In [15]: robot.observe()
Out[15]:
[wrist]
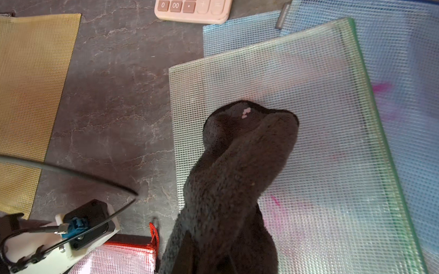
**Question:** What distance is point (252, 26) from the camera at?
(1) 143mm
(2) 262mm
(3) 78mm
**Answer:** 2

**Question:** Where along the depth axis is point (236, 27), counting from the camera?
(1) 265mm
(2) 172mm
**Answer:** 1

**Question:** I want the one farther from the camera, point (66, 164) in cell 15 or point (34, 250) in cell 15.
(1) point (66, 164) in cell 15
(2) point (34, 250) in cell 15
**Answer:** 1

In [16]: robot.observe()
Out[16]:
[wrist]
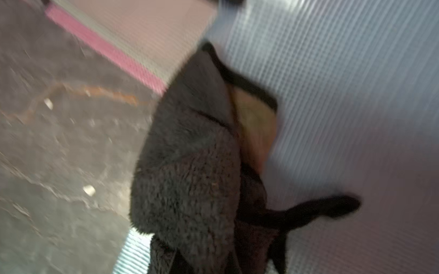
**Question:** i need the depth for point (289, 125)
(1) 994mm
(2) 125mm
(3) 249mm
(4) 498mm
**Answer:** 2

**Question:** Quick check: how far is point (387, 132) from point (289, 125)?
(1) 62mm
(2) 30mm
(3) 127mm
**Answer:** 1

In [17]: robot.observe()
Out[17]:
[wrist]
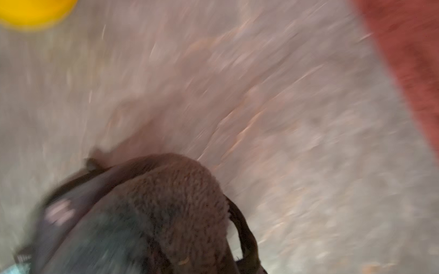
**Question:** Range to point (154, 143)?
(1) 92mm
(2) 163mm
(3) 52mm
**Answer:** 2

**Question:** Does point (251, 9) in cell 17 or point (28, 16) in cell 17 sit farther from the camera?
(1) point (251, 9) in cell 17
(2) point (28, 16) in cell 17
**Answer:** 1

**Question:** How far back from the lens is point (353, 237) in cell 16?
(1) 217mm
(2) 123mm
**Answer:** 2

